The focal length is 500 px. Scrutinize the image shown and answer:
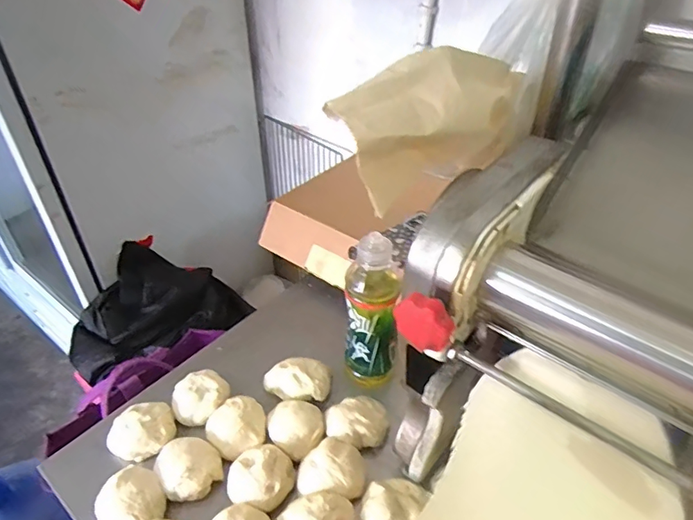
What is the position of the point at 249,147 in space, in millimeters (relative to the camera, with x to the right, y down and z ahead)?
(-264, -308, 1375)

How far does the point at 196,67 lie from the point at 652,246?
1004 mm

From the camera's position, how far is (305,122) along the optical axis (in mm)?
1275

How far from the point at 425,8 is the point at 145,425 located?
2.561 feet

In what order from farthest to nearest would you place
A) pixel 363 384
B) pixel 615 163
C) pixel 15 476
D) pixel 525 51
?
pixel 15 476, pixel 363 384, pixel 525 51, pixel 615 163

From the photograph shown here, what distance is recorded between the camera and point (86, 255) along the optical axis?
123.7 centimetres

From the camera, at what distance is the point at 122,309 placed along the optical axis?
1.072 meters

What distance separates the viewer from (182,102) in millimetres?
1153

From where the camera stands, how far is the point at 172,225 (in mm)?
1315

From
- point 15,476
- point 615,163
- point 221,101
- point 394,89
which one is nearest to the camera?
point 394,89

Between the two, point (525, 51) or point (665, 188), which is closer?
point (665, 188)

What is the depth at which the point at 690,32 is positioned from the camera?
45.2cm

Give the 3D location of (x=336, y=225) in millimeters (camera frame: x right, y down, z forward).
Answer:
(-19, -67, 962)

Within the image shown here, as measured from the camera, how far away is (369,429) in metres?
0.602

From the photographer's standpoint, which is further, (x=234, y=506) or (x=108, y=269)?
(x=108, y=269)

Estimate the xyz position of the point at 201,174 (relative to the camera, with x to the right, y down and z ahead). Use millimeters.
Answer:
(-389, -230, 1353)

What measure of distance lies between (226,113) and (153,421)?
34.10 inches

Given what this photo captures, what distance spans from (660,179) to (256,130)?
109.1cm

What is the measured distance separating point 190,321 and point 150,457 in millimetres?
516

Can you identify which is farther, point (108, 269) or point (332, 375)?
point (108, 269)

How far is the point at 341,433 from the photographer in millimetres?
606

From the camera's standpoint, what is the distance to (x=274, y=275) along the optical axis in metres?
1.532

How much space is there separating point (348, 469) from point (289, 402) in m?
0.116
